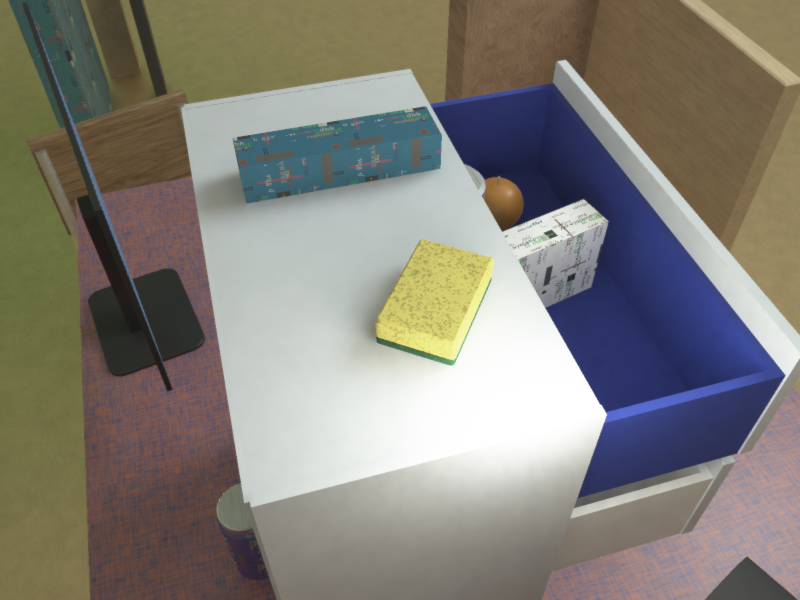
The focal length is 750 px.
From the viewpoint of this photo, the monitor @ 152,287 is 55.3 inches away.
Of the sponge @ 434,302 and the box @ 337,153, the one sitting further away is the box.
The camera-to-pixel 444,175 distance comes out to 26.4 inches.
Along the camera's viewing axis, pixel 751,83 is 68.4 inches out.
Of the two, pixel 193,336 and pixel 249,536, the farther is pixel 193,336.
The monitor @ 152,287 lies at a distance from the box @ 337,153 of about 34.7 inches.
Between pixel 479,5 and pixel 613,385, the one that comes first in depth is pixel 613,385.
